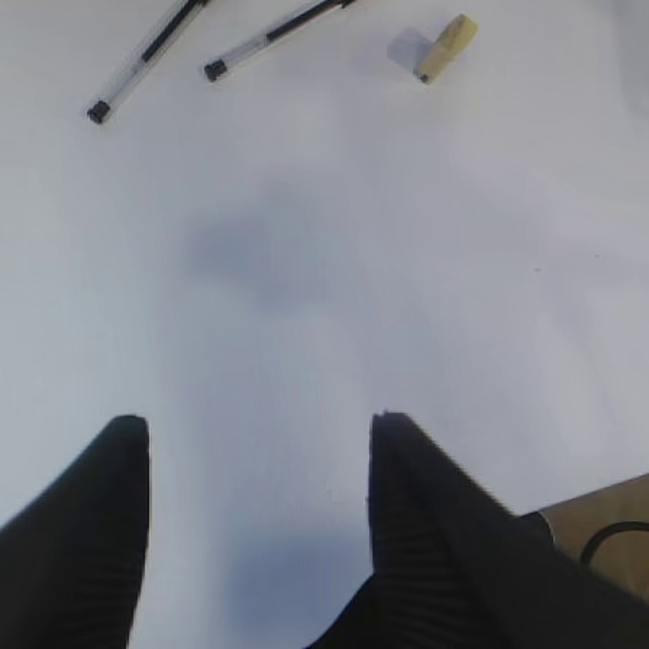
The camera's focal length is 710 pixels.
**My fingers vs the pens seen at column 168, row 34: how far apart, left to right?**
4.4 centimetres to the left, approximately.

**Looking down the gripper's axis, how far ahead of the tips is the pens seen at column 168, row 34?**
27.6 centimetres forward.

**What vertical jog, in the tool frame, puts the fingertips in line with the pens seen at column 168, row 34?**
Shift 5.8 centimetres up to line up.

